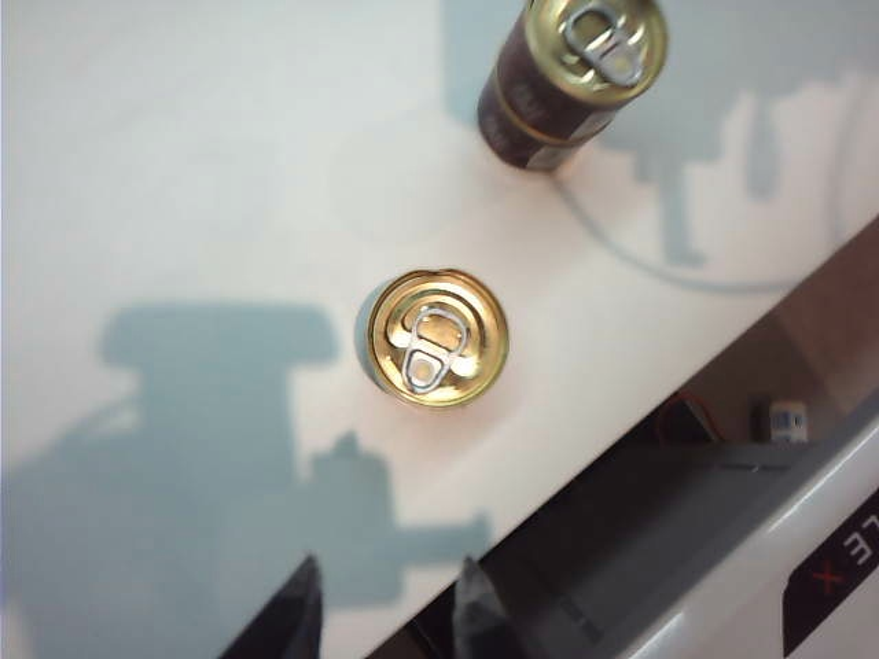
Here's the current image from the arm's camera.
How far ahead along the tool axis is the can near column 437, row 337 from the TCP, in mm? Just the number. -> 139
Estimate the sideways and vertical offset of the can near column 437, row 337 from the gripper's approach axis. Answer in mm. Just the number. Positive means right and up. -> +3, -36
